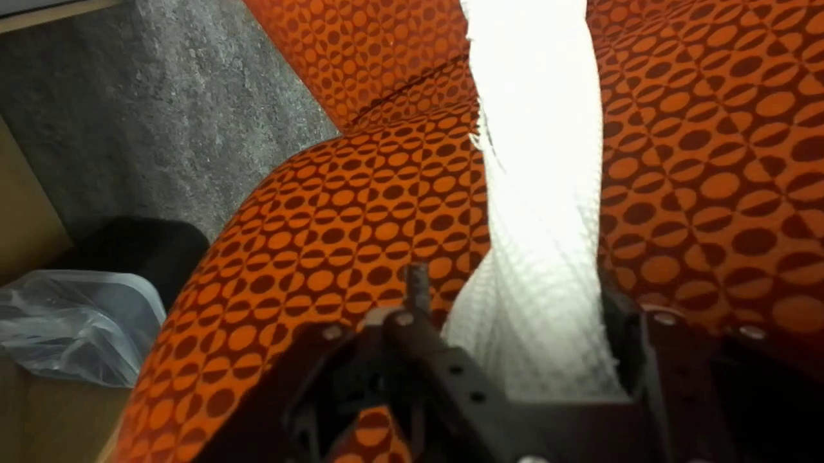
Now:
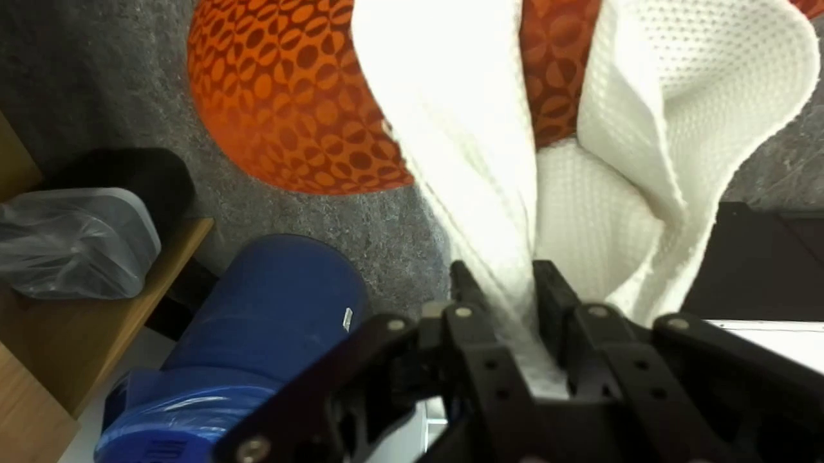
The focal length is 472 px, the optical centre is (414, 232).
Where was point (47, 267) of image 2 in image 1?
[53, 347]
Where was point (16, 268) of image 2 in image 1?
[22, 345]
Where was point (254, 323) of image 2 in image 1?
hidden
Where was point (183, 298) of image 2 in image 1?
hidden
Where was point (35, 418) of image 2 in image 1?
out of view
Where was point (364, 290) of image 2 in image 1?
hidden
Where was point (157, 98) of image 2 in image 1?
[185, 176]
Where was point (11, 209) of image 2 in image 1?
[19, 295]
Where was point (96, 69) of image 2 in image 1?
[127, 144]
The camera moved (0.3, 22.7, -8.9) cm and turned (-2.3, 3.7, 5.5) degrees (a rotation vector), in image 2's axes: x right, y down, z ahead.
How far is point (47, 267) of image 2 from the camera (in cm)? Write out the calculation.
Match in image 1: (53, 347)
Lens distortion: small
Corrected for the turn = (53, 347) rotated by (2.3, -3.7, -5.5) degrees = (19, 369)
Disparity in y = 369 - 267 = 102 px
Pixels from centre = 369 - 232 = 137 px
Depth = (focal length · move down - pixels from centre · move ahead) / disparity = (472 · 22.7 - 137 · (-8.9)) / 102 = (10714.4 - (-1219.3)) / 102 = 11933.7 / 102 = 117.0 cm
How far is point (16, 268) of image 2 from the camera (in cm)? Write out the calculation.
Match in image 1: (22, 345)
Lens distortion: small
Corrected for the turn = (22, 345) rotated by (2.3, -3.7, -5.5) degrees = (-15, 371)
Disparity in y = 371 - 268 = 103 px
Pixels from centre = 371 - 232 = 139 px
Depth = (focal length · move down - pixels from centre · move ahead) / disparity = (472 · 22.7 - 139 · (-8.9)) / 103 = (10714.4 - (-1237.1)) / 103 = 11951.5 / 103 = 116.0 cm
